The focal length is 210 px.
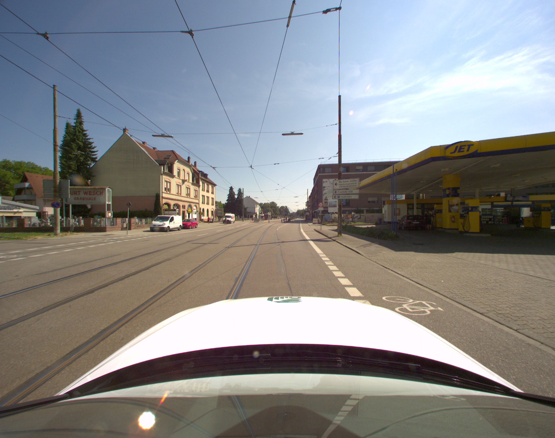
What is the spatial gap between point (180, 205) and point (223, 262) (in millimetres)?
40559

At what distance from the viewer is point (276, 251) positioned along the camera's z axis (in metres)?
9.26

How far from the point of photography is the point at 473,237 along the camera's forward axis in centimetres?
1239

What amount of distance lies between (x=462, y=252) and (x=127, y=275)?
11.7m

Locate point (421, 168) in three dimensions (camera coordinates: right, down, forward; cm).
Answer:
(1012, -351, 1496)

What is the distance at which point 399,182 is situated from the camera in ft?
70.7

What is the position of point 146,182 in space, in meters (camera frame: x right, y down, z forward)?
(-23.12, -6.08, 35.72)

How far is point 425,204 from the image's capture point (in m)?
30.2

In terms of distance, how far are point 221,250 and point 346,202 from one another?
189ft

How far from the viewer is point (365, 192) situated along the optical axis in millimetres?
29569

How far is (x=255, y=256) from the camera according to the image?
26.6ft

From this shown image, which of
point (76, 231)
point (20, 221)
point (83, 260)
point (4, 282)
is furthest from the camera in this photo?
point (20, 221)

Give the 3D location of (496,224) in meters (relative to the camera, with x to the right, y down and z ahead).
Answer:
(26.84, 0.79, 25.91)

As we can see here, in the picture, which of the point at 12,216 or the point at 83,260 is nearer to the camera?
the point at 83,260

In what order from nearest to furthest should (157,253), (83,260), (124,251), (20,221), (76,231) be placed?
(83,260) → (157,253) → (124,251) → (76,231) → (20,221)

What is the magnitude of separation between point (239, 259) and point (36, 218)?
106ft

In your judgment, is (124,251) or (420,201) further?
(420,201)

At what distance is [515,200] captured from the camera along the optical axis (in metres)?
25.7

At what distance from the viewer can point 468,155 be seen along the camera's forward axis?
1134cm

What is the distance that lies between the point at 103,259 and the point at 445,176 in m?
22.9

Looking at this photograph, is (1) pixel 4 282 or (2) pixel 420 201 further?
(2) pixel 420 201

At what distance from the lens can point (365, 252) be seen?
30.0 feet

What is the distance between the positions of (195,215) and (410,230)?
44.9 metres
